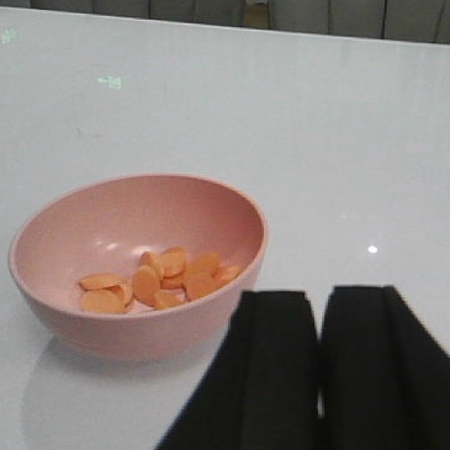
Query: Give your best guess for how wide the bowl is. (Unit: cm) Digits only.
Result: 12.3
